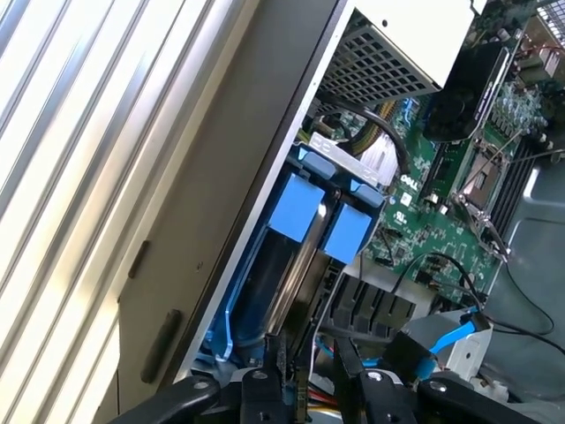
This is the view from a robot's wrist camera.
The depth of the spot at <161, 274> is 19.4 cm.
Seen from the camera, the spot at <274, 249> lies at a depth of 18.3 cm.
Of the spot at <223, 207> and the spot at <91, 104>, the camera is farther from the spot at <91, 104>.
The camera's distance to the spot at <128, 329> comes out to 20.6 cm.
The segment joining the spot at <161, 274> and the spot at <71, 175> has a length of 12.5 cm.
